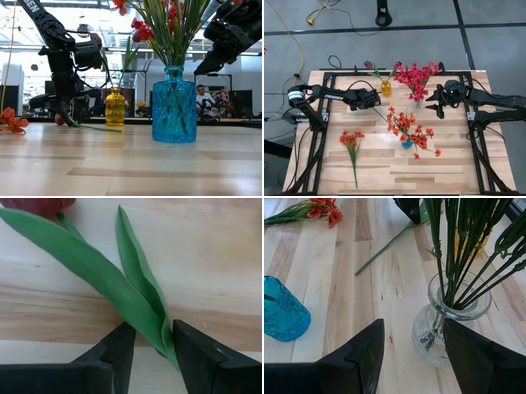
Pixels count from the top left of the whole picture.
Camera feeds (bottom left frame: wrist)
In the gripper's frame, the leaves located at (163, 334) sits relative to its pointing line, up or down, at 0.2 cm down.
The left-right offset of the leaves located at (163, 334) with respect to the end effector is 0.6 cm to the right.
The depth at the leaves located at (163, 334) is 10.6 cm.
